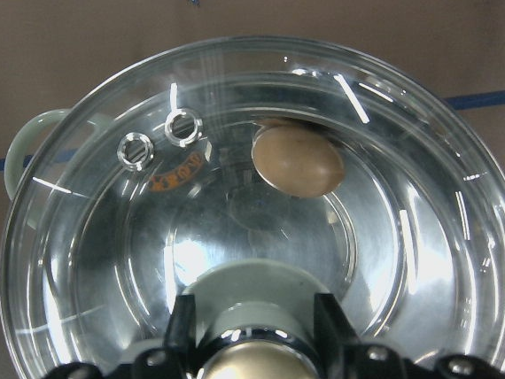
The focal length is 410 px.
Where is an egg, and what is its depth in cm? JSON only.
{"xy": [295, 159], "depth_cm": 24.2}
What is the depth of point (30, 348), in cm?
20.2
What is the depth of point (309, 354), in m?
0.131
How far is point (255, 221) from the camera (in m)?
0.294
